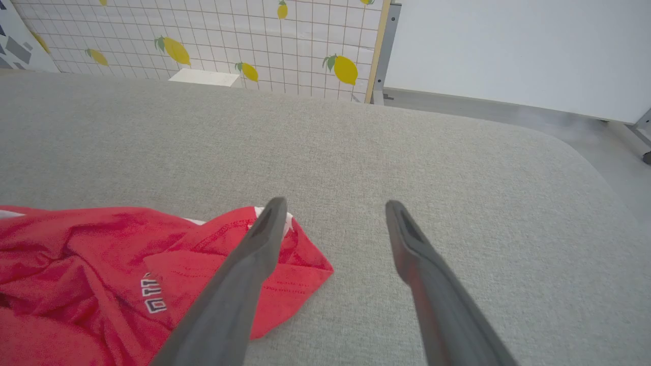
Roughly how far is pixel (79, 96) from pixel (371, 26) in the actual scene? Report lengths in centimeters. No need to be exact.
about 68 cm
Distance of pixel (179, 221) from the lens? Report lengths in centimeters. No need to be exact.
about 20 cm
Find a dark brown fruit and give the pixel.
I'd need a view that shows the dark brown fruit, and this one doesn't.
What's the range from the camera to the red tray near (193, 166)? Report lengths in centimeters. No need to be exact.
There isn't a red tray in this view.
